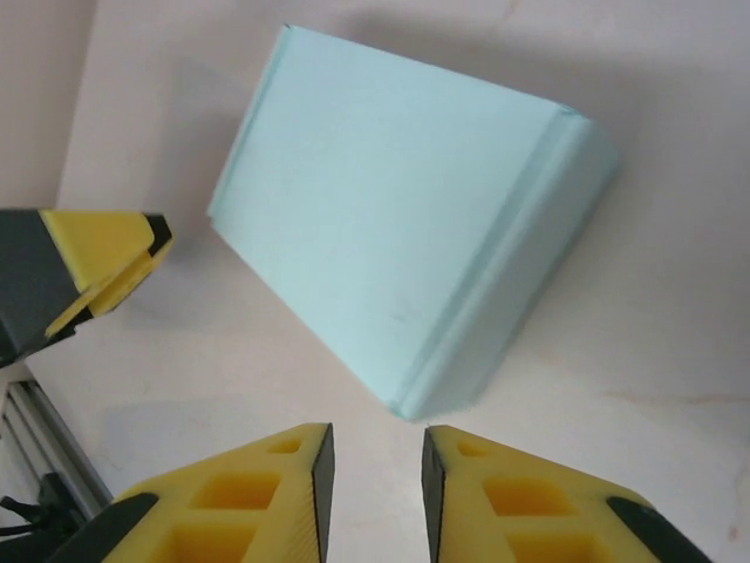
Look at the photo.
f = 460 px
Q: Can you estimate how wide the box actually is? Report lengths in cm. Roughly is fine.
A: 10
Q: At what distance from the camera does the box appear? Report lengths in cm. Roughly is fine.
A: 15
